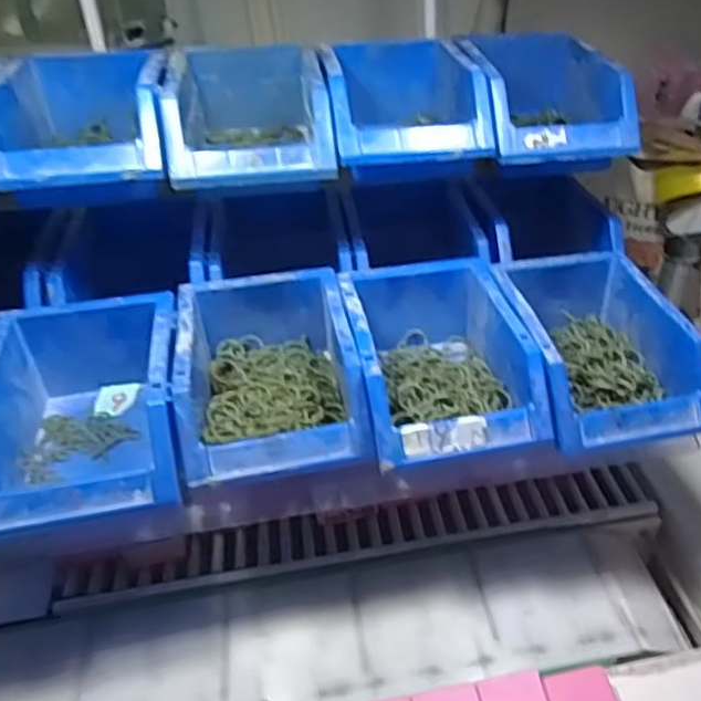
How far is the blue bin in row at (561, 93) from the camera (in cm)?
61.5
